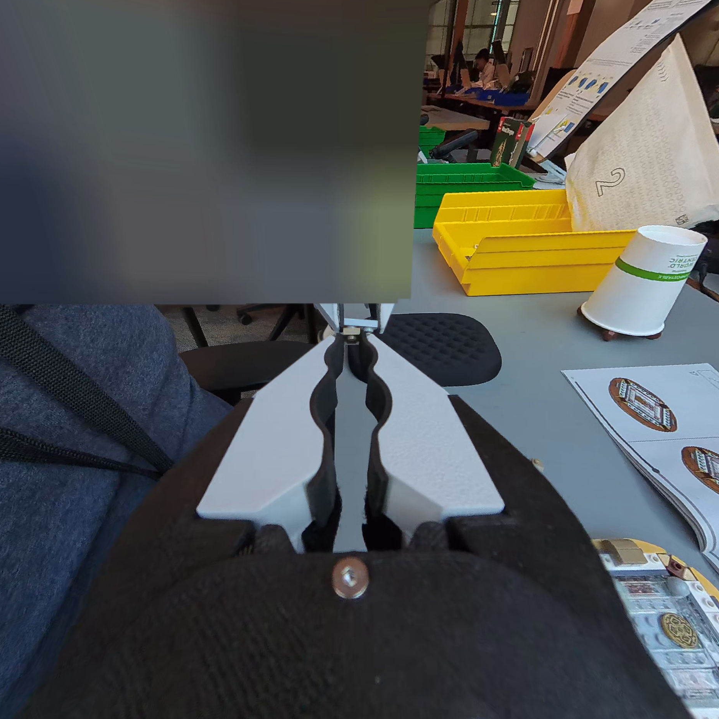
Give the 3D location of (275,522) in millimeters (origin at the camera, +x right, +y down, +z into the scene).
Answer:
(-17, 34, 64)

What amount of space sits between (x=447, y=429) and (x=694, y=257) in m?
0.446

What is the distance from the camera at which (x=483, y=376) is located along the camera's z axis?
358 millimetres

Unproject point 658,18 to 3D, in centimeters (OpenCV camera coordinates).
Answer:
(74.0, -84.6, 78.5)

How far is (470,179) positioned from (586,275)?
0.522m

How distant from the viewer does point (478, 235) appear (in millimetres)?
625

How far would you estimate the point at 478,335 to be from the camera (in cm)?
39.8

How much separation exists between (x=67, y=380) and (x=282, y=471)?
14.9 centimetres

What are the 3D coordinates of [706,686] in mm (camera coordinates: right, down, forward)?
(186, 175, 167)

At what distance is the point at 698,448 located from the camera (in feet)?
0.942

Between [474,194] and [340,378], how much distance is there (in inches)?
18.00

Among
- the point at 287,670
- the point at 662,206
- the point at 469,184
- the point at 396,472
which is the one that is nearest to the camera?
the point at 287,670

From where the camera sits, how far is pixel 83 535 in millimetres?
136

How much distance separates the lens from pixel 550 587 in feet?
0.172

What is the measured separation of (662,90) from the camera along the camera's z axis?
1.429 feet

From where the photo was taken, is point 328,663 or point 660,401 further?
point 660,401

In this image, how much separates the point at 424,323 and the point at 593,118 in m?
2.927

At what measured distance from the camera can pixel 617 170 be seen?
487 mm

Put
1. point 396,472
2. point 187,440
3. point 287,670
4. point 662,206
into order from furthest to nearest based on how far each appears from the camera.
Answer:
point 662,206, point 187,440, point 396,472, point 287,670

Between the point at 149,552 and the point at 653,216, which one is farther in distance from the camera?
the point at 653,216

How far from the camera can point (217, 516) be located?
0.063 metres

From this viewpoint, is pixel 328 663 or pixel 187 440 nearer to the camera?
pixel 328 663

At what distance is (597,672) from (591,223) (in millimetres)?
652
